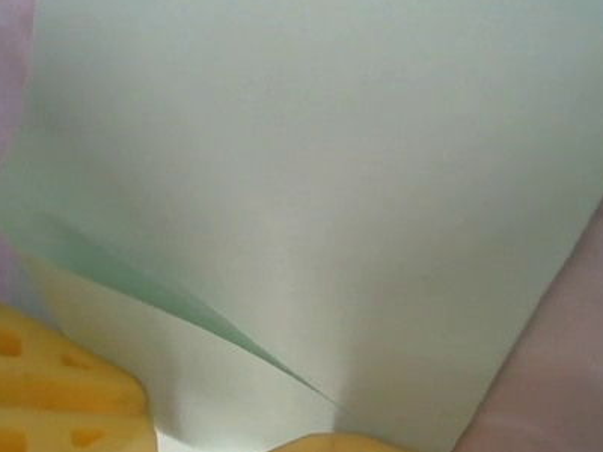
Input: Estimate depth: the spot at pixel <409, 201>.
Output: 76 mm
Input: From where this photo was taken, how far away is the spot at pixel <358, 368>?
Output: 86 mm
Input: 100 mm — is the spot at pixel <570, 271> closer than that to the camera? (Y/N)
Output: Y
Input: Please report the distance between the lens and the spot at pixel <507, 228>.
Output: 70 mm
